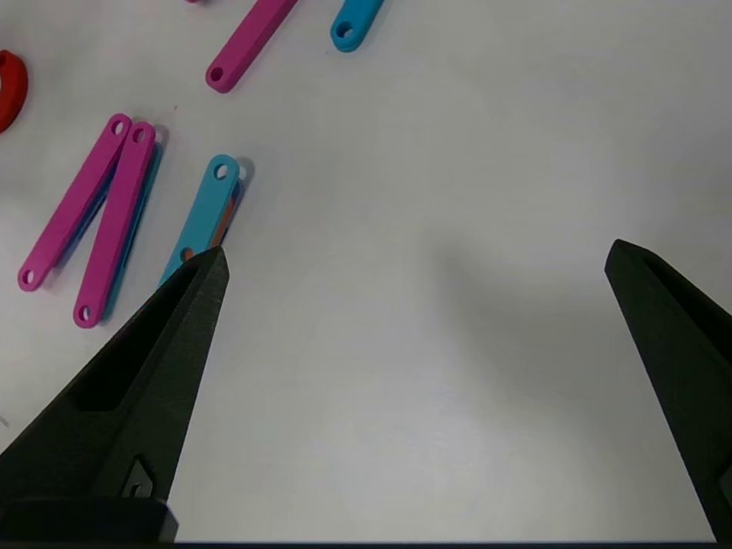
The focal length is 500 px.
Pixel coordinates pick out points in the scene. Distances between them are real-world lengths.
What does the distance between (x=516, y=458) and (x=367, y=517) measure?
0.244 ft

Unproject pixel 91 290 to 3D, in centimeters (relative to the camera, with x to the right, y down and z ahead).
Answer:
(-16.4, 1.0, 29.9)

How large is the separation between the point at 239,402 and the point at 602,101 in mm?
231

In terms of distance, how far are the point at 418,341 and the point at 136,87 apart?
0.254 meters

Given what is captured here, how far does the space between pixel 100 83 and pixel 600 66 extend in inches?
12.39

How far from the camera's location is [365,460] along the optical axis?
0.233m

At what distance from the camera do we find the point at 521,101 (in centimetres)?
23.7

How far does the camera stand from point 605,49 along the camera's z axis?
8.93 inches

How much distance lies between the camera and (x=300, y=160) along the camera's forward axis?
275mm

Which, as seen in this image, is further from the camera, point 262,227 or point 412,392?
point 262,227

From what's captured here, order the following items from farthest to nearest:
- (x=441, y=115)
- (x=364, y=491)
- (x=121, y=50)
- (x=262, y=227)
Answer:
(x=121, y=50), (x=262, y=227), (x=441, y=115), (x=364, y=491)

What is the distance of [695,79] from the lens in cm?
21.1

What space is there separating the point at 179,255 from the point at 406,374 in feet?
0.471

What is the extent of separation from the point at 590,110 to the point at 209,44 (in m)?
0.230

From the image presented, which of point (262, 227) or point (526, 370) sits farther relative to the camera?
point (262, 227)

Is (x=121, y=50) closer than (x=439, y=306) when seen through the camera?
No

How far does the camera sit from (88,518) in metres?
0.063

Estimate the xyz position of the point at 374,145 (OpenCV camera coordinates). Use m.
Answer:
(0.004, -0.067, 0.261)

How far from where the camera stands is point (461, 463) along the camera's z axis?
0.217m

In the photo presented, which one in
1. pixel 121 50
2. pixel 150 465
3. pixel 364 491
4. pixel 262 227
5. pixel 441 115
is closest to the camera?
pixel 150 465

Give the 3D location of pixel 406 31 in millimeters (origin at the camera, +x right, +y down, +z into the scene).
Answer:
(22, -130, 266)

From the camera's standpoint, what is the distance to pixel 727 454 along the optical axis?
0.079 m

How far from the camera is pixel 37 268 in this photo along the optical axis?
319 millimetres
